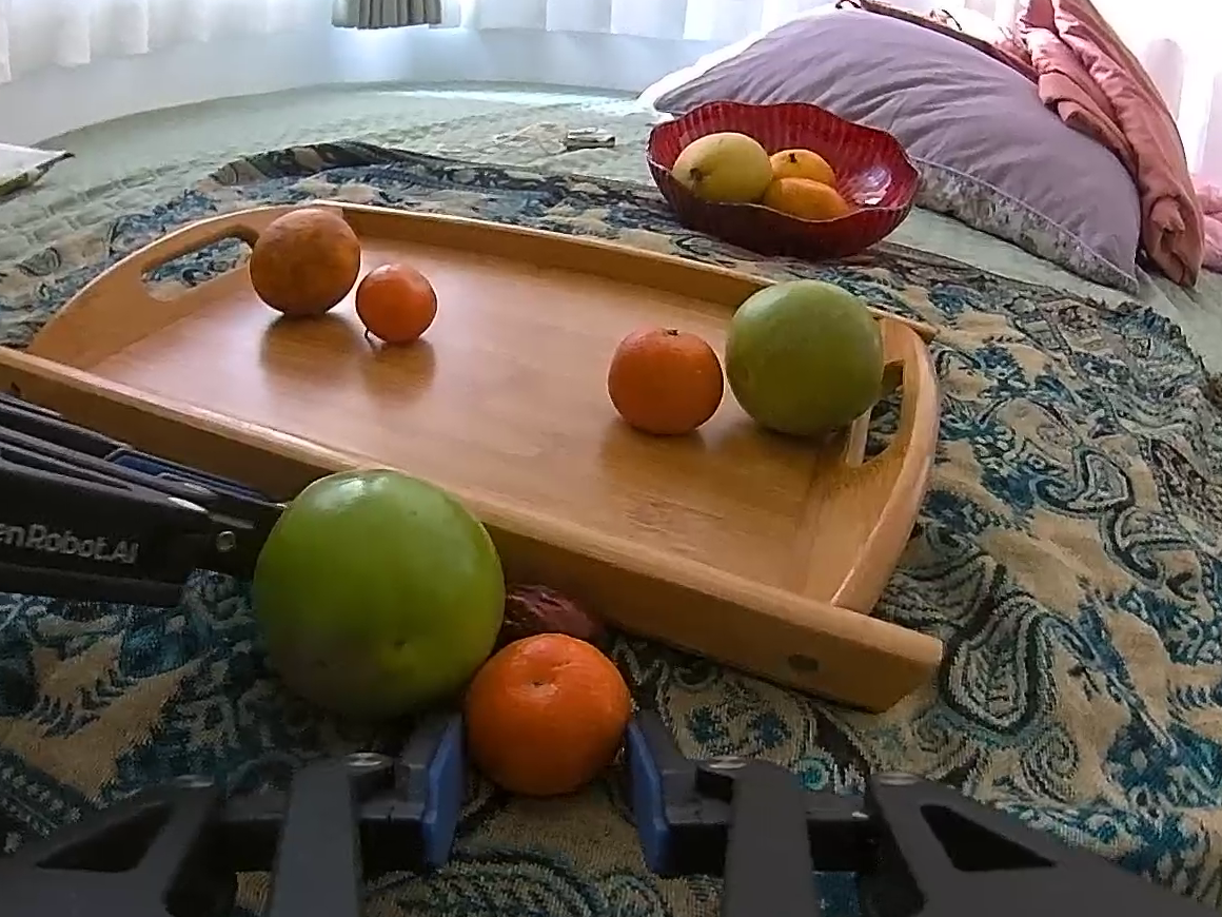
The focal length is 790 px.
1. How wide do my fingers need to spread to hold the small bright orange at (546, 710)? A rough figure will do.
3 cm.
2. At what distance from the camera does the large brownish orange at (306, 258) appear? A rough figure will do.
32 cm.
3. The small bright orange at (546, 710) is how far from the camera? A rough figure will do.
14 cm.
